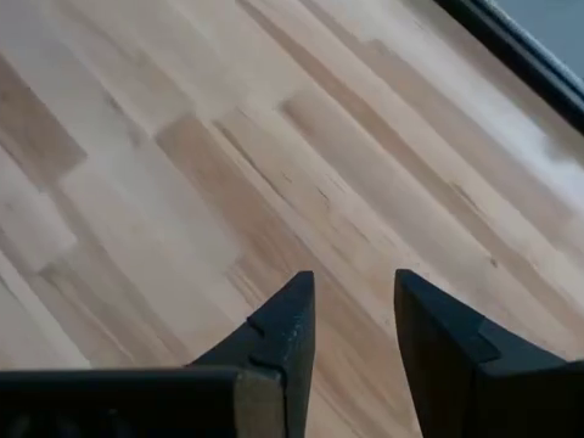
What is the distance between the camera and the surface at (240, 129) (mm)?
322 mm.
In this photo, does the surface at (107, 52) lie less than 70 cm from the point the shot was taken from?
Yes.
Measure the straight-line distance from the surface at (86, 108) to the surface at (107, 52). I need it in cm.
5.3 cm.
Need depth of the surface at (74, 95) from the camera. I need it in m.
0.327 m.
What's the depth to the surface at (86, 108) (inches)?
12.8 in.
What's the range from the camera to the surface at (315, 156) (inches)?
12.5 in.
